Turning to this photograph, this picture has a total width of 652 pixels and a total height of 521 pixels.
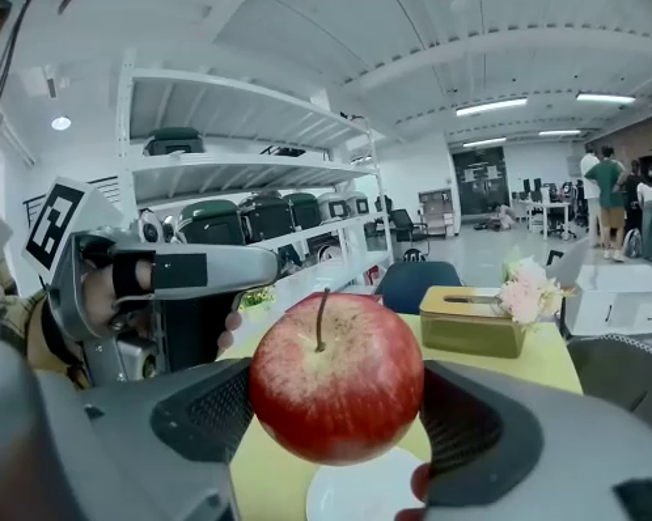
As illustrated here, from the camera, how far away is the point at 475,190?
187.60 inches

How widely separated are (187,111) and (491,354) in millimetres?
1604

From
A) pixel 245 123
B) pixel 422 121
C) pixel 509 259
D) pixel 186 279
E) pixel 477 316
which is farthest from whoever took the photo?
pixel 422 121

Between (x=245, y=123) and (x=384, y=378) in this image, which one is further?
(x=245, y=123)

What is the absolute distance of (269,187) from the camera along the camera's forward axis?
158.6cm

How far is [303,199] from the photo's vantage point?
1.29 m

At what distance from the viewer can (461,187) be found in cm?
499.0

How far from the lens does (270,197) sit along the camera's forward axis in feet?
3.54

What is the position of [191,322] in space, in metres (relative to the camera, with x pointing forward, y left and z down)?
(0.136, 0.106, 0.048)

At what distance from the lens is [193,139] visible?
0.80 metres

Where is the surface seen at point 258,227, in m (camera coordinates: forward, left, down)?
(0.986, 0.345, -0.172)

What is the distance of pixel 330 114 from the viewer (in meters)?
1.33

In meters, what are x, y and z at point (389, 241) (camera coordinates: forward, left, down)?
(2.020, -0.667, -0.203)

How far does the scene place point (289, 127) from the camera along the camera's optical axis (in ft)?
4.72

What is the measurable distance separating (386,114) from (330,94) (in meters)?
1.80

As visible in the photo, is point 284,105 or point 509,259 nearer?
point 509,259

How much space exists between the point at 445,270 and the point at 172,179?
4.240 feet

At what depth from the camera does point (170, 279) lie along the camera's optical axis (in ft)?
0.32

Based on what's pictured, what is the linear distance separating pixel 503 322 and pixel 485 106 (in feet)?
12.50

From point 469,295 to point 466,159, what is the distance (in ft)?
21.29

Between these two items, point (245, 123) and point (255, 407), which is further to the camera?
point (245, 123)

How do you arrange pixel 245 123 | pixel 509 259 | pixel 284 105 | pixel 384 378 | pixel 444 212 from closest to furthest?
pixel 384 378
pixel 509 259
pixel 284 105
pixel 245 123
pixel 444 212

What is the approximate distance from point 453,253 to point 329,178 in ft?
9.44
